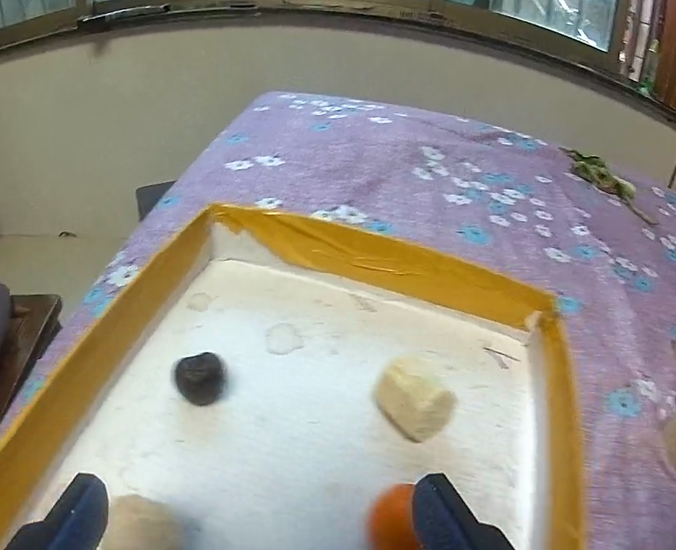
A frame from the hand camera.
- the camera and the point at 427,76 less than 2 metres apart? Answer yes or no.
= yes
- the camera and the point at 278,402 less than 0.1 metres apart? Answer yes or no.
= no
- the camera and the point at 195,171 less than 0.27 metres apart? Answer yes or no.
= no
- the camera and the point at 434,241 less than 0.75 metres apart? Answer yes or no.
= yes
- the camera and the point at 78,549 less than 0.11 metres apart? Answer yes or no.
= yes
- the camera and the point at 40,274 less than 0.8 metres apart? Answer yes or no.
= no
